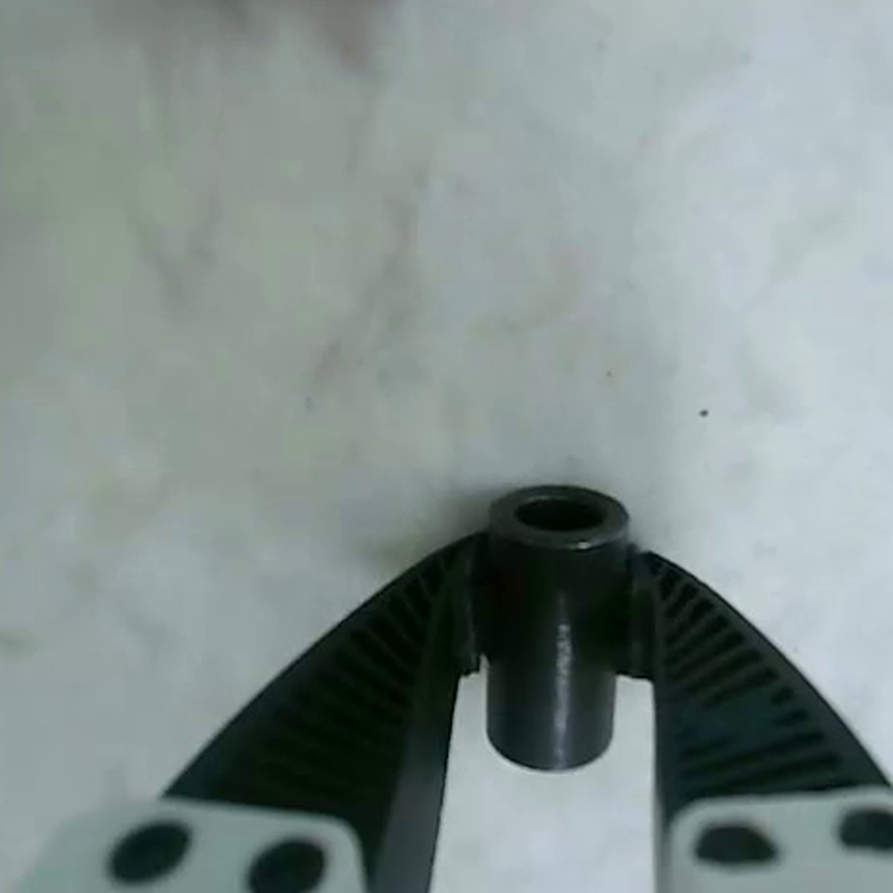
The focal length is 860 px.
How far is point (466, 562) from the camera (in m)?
0.11
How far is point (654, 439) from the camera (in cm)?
11.6
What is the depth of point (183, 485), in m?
0.12
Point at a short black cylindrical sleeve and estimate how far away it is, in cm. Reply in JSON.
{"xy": [556, 667], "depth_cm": 11.1}
